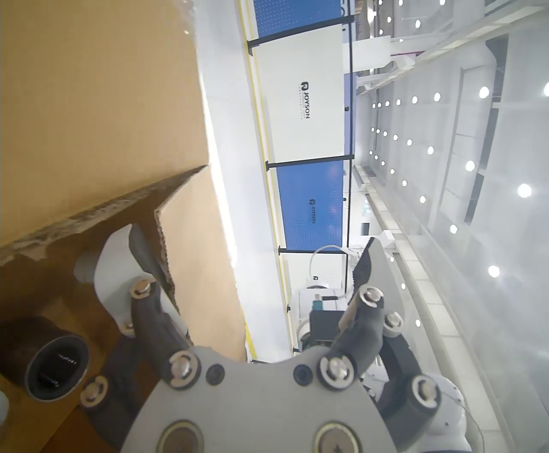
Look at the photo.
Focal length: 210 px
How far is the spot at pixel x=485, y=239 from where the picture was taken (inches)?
150.2 in
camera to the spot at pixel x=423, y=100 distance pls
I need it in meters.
5.127 m
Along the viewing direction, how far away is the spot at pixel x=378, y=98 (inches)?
248.7 in
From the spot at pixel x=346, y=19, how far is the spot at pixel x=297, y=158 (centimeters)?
128.2 cm
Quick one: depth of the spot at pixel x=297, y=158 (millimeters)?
2408 mm
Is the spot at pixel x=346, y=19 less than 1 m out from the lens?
no
